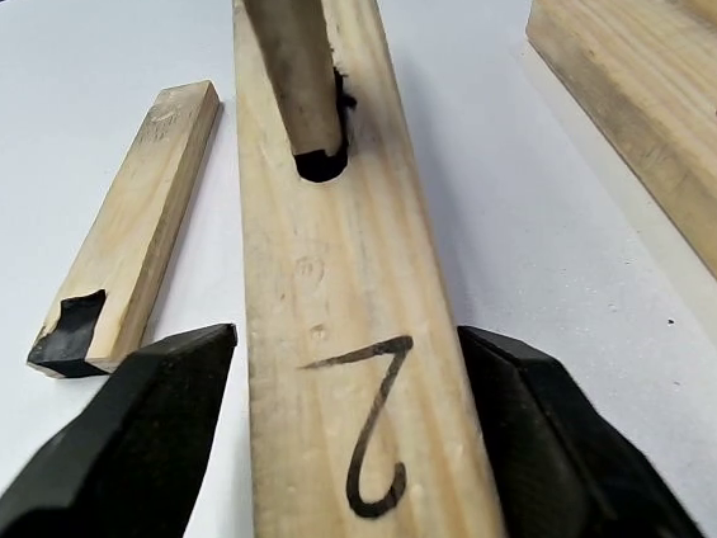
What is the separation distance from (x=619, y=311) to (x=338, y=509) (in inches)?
3.56

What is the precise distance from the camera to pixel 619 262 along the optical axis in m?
0.113

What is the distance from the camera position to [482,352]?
0.080 m

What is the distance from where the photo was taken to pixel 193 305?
121 mm

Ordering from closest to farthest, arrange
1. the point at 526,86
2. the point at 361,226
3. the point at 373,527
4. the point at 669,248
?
the point at 373,527 → the point at 361,226 → the point at 669,248 → the point at 526,86

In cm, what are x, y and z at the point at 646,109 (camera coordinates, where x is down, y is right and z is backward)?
(-4.9, 8.9, -12.6)

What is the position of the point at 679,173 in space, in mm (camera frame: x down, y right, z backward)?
(-27, 93, -116)

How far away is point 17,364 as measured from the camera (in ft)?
0.384

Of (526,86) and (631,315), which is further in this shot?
(526,86)

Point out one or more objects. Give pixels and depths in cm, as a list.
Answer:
- loose crossbar (138, 256): 12.7 cm

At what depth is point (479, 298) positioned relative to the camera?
4.40 inches

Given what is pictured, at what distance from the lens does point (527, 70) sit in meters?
0.173

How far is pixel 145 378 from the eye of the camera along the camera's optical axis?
6.4 centimetres

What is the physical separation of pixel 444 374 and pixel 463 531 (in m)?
0.024

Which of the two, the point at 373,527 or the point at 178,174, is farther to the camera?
the point at 178,174

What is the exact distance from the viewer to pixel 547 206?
12.9 cm

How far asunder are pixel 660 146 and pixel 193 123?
0.170 meters

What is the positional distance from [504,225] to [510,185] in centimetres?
1.8
